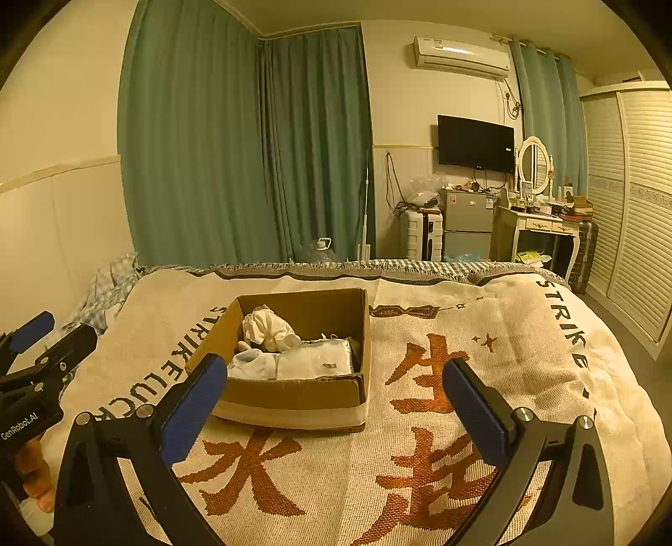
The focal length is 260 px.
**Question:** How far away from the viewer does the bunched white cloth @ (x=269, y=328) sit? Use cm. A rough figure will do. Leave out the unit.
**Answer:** 39

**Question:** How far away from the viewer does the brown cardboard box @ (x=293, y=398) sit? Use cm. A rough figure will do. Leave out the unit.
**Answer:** 25

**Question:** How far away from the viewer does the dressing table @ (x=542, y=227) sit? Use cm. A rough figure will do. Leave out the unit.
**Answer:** 150

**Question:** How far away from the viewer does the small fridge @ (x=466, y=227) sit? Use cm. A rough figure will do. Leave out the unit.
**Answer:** 170

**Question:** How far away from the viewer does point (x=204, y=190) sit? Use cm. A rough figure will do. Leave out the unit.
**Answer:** 130

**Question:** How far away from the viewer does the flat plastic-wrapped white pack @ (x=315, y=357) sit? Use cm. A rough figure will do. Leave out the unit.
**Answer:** 27

